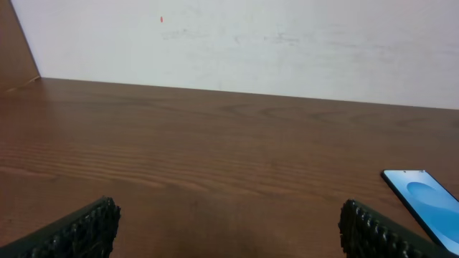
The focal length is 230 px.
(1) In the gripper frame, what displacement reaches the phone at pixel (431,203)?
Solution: right: 27.0 centimeters, then down: 15.6 centimeters, then forward: 16.5 centimeters
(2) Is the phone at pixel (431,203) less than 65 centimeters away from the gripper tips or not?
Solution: yes
